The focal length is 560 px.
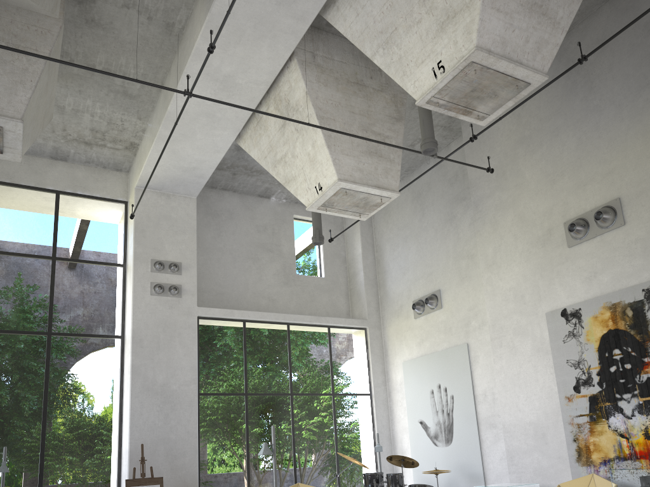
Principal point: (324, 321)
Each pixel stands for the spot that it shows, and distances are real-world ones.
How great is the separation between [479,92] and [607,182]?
3269 mm

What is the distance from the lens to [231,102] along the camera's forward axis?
32.3 ft

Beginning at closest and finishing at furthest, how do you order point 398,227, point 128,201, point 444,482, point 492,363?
point 492,363, point 444,482, point 128,201, point 398,227

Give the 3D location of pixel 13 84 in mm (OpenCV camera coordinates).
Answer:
(-3829, -2909, 6857)

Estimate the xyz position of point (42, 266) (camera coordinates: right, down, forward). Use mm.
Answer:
(-14943, -2880, 29528)

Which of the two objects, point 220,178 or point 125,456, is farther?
point 220,178

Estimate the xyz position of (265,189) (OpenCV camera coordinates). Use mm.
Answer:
(-1554, -3451, 14595)

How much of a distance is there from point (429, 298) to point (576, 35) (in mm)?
5857

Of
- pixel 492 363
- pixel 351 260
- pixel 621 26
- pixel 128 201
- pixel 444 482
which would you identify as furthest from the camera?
pixel 351 260

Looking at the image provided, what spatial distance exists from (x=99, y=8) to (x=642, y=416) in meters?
10.2

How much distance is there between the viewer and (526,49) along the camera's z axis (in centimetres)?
651

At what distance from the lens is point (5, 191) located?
24665 millimetres

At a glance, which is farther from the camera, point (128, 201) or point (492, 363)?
point (128, 201)

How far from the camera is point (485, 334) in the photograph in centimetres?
1159

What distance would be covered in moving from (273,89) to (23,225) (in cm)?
5583

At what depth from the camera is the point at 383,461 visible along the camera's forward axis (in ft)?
45.7

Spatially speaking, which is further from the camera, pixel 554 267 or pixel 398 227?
pixel 398 227

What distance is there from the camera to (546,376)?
963 cm

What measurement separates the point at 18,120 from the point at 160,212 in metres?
5.93

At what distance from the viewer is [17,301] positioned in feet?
86.5

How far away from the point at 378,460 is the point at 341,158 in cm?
797

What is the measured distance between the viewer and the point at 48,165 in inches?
493

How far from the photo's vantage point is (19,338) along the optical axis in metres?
23.7
